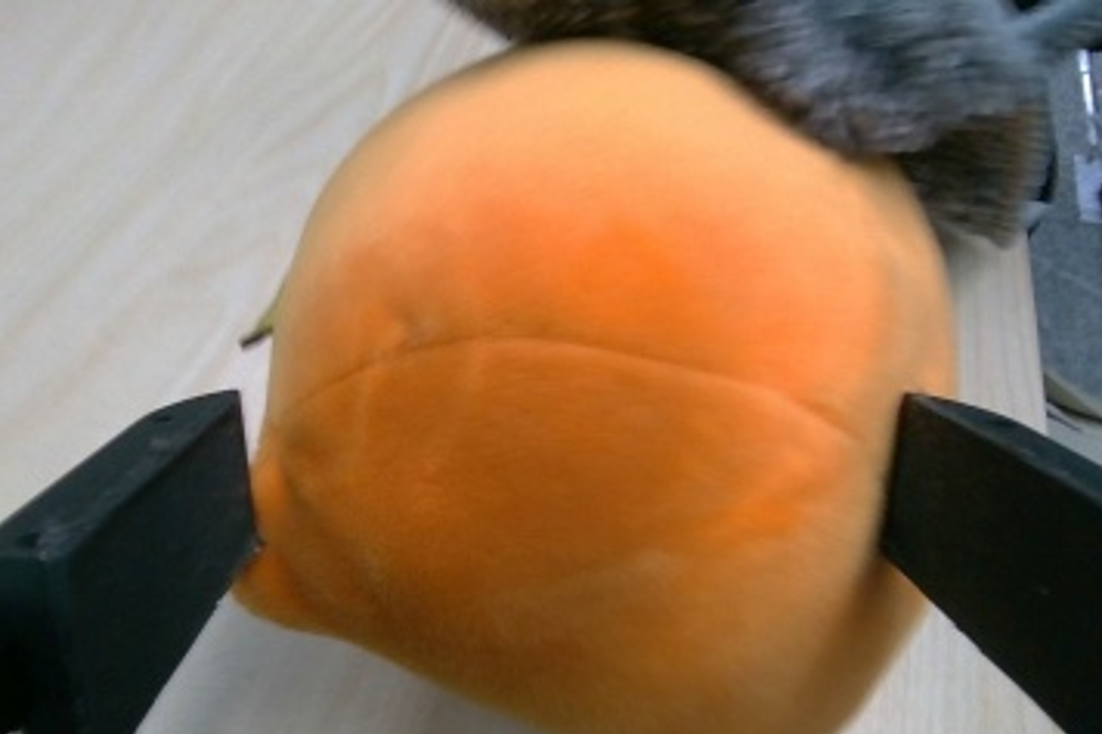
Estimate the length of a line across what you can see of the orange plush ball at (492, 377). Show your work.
Actual size ≈ 8.5 cm
Opposite edges: (276, 344), (890, 439)
Size in the image = √((890 - 276)² + (439 - 344)²) = 621 px
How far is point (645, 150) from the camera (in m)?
0.09
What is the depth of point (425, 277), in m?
0.09
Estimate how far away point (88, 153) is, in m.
0.24
